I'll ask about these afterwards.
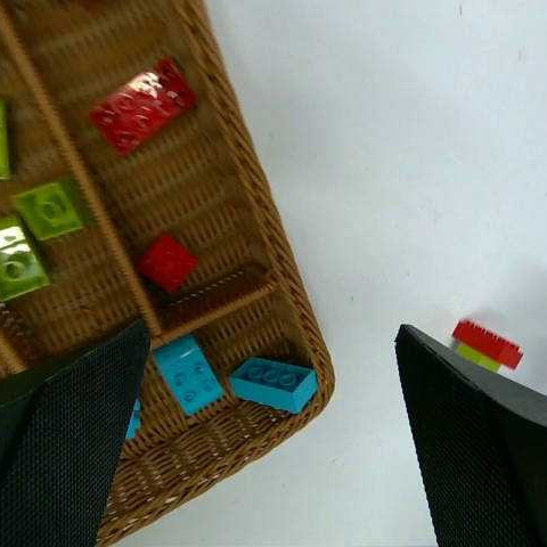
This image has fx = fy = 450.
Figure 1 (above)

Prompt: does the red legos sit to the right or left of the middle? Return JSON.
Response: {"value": "left"}

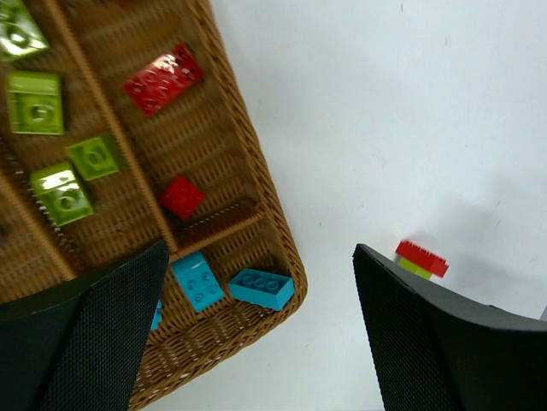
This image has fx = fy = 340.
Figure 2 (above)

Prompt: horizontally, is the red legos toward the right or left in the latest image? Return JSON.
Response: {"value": "left"}

